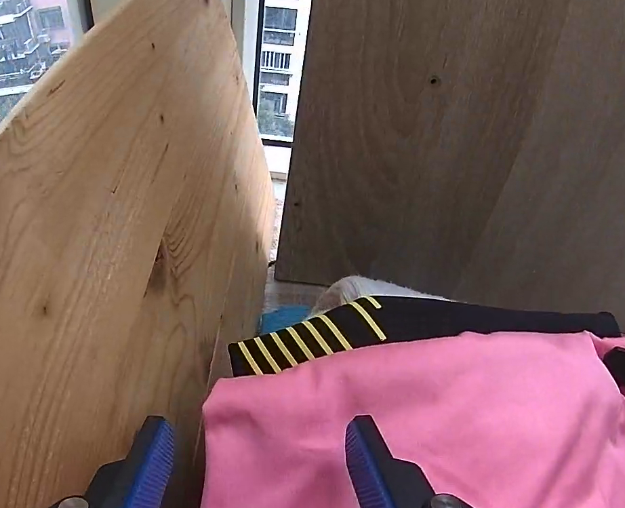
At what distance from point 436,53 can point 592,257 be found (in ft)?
0.846

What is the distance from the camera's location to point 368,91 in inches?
12.03

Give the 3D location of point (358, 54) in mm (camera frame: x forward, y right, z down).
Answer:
(287, 38, -150)

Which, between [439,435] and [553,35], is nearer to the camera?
[439,435]

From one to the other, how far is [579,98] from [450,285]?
231 millimetres

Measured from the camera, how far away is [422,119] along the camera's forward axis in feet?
1.029

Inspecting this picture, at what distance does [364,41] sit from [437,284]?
0.249 metres

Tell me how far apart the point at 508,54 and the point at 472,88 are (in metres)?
0.042

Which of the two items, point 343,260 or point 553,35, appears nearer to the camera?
point 553,35

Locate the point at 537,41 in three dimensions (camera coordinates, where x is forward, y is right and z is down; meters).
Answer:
(0.251, 0.172, -0.164)

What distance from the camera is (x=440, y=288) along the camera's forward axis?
1.380ft

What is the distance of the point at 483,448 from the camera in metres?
0.124

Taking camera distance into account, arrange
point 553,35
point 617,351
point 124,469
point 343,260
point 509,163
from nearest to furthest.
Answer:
point 124,469
point 617,351
point 553,35
point 509,163
point 343,260

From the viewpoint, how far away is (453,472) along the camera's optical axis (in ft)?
0.386

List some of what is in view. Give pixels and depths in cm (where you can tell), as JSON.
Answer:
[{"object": "pale pine board", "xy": [50, 331]}, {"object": "darker wooden panel", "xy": [504, 127], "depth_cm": 30.4}, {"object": "folded pink shirt", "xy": [436, 433], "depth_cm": 12.6}]

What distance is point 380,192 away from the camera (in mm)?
363

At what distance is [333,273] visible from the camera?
16.87 inches

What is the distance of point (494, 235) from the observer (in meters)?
0.372
